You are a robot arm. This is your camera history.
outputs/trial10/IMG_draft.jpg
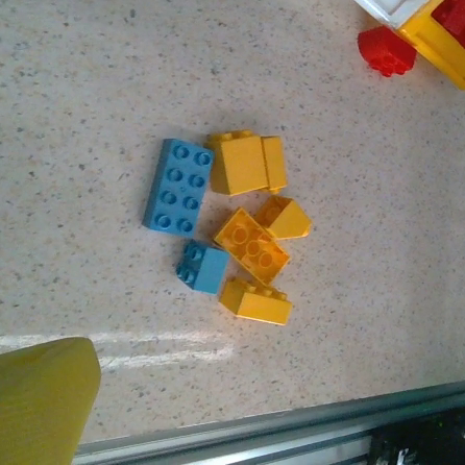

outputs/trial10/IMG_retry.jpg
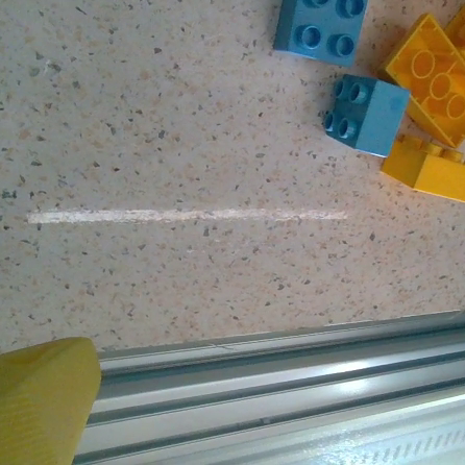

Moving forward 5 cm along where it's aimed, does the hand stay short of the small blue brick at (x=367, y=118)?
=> yep
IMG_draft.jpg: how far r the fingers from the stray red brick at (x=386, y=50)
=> 32.4 cm
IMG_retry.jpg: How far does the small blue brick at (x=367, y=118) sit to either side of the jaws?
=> 3.0 cm to the right
